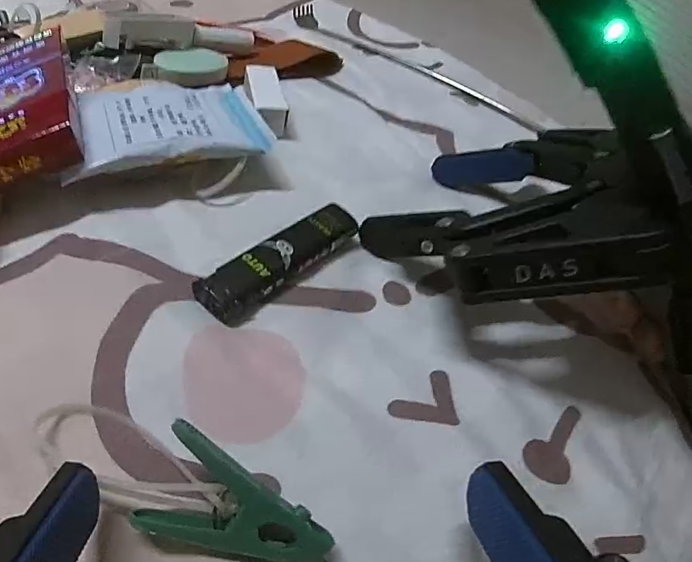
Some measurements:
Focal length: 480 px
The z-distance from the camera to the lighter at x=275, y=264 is 17.7 centimeters.
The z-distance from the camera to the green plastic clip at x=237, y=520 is 10.7 centimeters.
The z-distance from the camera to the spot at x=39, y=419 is 12.0 centimeters.
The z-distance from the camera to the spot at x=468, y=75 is 37.7 centimeters.
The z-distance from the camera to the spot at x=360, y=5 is 54.6 centimeters.
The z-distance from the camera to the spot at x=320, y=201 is 22.4 centimeters.
